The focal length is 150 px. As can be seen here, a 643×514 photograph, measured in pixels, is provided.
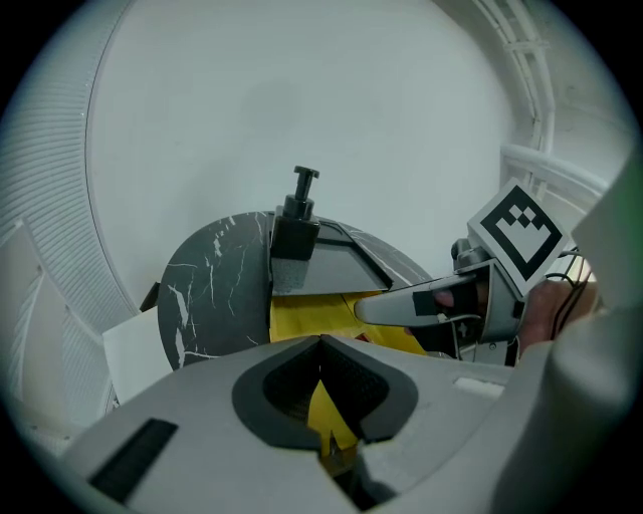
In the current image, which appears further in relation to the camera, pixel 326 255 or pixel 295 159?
pixel 295 159

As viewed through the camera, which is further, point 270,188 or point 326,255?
point 270,188

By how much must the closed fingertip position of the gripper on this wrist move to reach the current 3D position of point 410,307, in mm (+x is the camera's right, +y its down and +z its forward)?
(65, -12, 1)

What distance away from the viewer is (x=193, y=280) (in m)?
0.22

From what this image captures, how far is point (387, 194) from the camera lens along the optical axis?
0.83 meters

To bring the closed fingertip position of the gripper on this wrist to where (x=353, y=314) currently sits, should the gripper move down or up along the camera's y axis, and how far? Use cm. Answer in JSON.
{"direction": "down", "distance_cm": 5.0}

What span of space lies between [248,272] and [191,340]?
0.16 meters

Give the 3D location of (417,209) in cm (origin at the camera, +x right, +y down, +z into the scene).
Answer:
(66.6, -33.1, 92.4)

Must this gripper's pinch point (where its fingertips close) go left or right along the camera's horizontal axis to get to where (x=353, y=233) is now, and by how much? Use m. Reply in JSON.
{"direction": "right", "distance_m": 0.140}

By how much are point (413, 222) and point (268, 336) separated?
1.13m

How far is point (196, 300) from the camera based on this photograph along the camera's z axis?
0.639ft

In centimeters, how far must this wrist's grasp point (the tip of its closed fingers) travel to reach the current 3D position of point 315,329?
11.8

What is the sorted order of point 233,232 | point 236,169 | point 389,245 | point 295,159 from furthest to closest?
point 389,245 → point 295,159 → point 236,169 → point 233,232

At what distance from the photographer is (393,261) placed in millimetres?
548

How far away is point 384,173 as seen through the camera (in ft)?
2.49

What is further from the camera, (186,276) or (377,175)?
(377,175)

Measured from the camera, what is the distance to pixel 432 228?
1035mm

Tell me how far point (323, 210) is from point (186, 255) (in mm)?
654

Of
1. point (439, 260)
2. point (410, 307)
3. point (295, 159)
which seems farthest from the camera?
point (439, 260)

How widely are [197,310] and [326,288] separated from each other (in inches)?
7.75

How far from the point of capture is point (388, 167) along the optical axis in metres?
0.74

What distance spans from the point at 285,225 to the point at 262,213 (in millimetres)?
442

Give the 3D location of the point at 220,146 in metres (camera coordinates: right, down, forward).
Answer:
(-0.406, -0.448, 0.462)

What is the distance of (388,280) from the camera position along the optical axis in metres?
0.26

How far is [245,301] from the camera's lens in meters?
0.23

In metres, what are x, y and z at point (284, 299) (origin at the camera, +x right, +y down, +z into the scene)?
(-0.061, 0.071, 0.243)

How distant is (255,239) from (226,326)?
266mm
